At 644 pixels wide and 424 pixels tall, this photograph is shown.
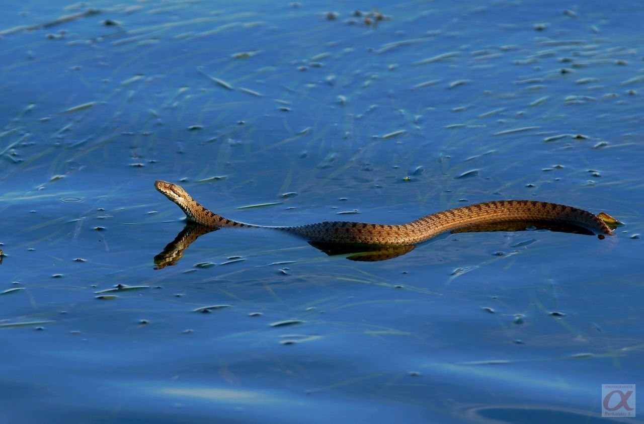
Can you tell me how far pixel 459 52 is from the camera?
1548 cm

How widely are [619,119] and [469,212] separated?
371 centimetres

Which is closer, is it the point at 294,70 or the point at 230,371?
the point at 230,371

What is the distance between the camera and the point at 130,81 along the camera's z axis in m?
14.7

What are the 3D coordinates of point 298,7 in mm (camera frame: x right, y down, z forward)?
(-447, -3827, 17500)

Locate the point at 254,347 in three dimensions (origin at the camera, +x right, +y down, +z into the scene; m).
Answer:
(-0.55, 1.10, 7.61)

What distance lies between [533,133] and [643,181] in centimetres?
198

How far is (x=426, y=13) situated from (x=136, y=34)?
5246 mm

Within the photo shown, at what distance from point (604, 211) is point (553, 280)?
6.94ft

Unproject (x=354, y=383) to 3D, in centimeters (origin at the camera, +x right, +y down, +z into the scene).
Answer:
(25, 130, 711)

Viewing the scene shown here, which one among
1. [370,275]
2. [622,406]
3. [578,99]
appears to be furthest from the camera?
[578,99]

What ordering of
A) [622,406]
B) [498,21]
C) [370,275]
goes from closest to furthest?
[622,406] < [370,275] < [498,21]

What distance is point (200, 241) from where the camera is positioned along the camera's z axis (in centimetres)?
1025

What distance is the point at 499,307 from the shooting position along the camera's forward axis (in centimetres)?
823

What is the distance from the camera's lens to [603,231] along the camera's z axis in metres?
9.80

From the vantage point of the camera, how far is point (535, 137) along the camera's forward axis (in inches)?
499

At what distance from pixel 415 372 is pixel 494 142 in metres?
5.98

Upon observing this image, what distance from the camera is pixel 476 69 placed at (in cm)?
1484

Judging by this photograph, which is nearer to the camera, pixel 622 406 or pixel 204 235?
pixel 622 406

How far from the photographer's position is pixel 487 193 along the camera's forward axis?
11.2 meters

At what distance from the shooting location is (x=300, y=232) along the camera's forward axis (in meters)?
10.2

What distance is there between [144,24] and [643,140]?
8.95 meters
